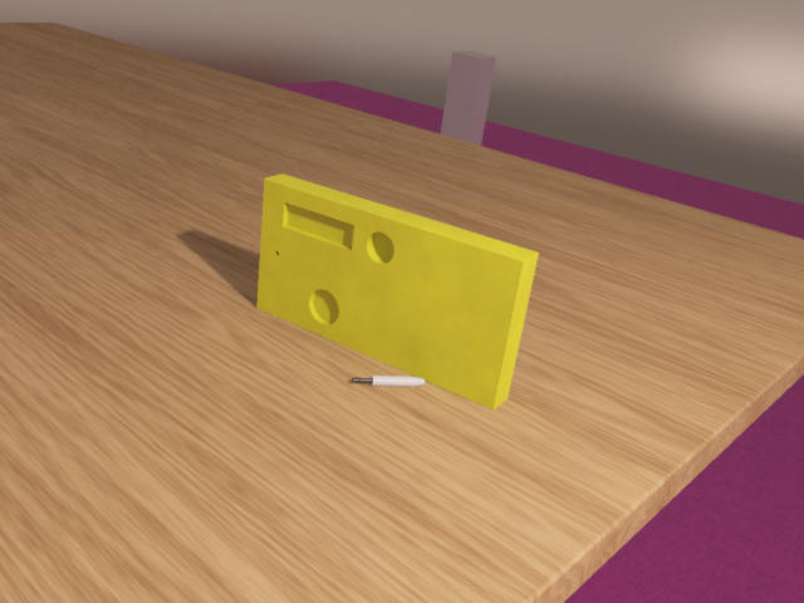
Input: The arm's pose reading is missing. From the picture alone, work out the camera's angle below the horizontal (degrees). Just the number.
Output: 24
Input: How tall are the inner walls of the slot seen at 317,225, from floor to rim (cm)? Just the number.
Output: 0.5
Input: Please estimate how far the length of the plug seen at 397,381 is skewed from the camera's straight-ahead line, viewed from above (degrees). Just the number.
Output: 76
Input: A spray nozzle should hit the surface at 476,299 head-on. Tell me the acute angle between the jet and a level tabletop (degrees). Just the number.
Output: 0
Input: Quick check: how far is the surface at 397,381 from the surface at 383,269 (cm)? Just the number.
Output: 7.8
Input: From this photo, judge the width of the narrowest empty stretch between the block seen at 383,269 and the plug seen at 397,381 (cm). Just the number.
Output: 0.6
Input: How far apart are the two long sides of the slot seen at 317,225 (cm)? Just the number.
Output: 1.9
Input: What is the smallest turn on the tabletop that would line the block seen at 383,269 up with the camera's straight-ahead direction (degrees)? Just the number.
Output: 61
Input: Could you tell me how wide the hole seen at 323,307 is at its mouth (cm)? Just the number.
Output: 2.8
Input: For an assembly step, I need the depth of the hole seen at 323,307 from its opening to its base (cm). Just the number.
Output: 0.5
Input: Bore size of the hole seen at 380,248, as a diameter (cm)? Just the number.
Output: 2.3
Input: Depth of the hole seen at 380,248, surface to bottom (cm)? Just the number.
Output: 0.8
